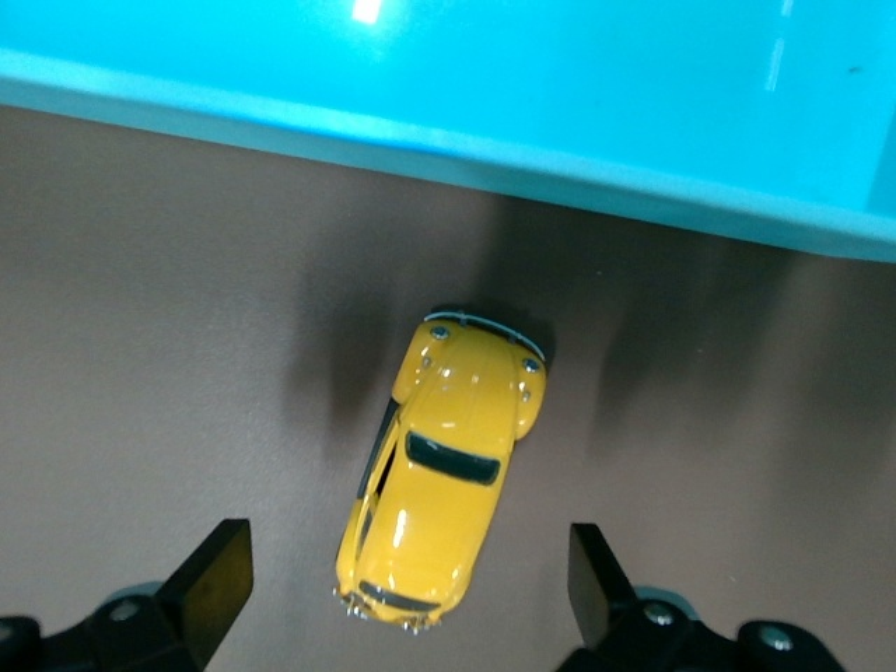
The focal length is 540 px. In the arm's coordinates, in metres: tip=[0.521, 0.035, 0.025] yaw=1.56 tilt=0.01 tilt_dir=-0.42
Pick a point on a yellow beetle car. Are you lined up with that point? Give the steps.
Yellow beetle car: pixel (445, 478)
Going straight down, the gripper lands at: (416, 531)
Offset right in the image ≈ 0.010 m
Offset up in the image ≈ 0.017 m
Image right, in the arm's axes = (cos(yaw), sin(yaw)) = (cos(1.56), sin(1.56)) = (0.011, 1.000)
Image up, in the arm's axes = (-sin(yaw), cos(yaw)) = (-1.000, 0.011)
Move = offset right × image right + offset up × image up = 0.010 × (0.011, 1.000) + 0.017 × (-1.000, 0.011) = (-0.017, 0.010) m
New position = tip + move = (0.521, 0.035) + (-0.017, 0.010) = (0.504, 0.045) m
Distance to move = √((-0.017)² + 0.010²) = 0.01972 m
Lined up (within 0.02 m)? 0.01972 < 0.02, so yes
